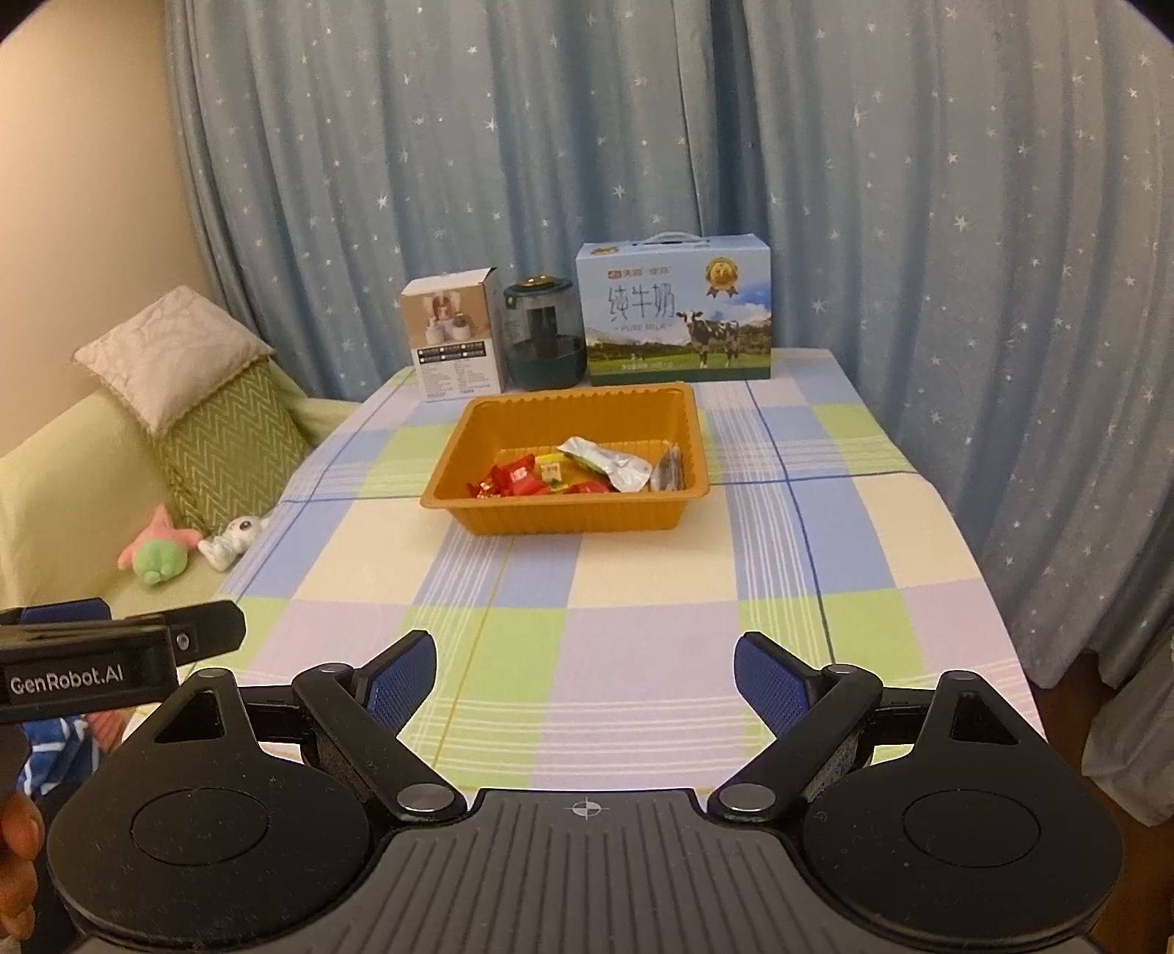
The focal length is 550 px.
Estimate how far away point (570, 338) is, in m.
0.791
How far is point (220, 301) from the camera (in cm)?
139.7
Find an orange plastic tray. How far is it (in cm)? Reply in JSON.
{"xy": [646, 419], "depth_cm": 64.8}
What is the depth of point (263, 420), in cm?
126.2
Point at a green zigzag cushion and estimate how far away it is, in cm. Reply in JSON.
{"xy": [234, 452], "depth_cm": 118.7}
